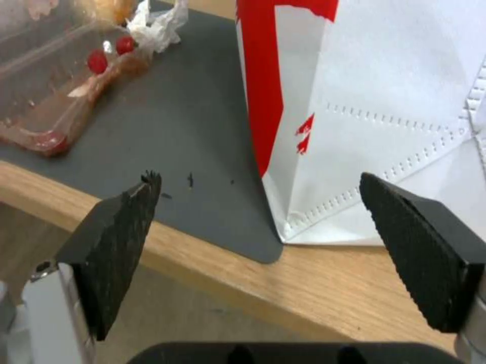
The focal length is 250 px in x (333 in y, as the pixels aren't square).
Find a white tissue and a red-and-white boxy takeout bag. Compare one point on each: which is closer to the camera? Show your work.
White tissue: pixel (154, 37), depth ≈ 35.3 cm
Red-and-white boxy takeout bag: pixel (365, 85), depth ≈ 13.9 cm
Depths: 13.9 < 35.3
Answer: red-and-white boxy takeout bag
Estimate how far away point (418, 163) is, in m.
0.159
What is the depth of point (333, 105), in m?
0.147
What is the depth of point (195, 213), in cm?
21.6
